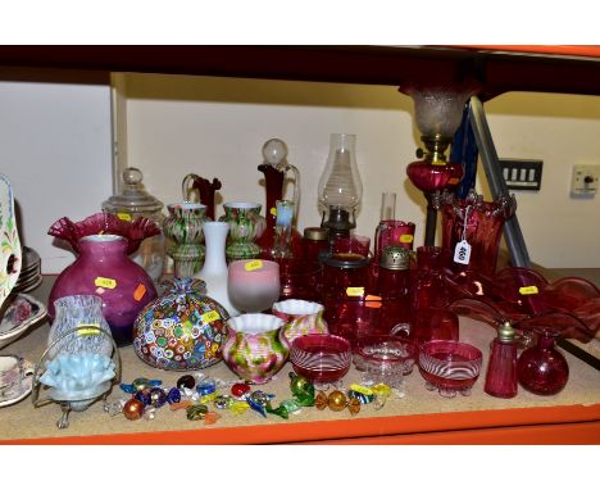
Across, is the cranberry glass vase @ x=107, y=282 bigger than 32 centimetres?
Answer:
No.
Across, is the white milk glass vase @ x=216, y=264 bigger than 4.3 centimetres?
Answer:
Yes.
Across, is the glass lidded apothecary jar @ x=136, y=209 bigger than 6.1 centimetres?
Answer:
Yes.
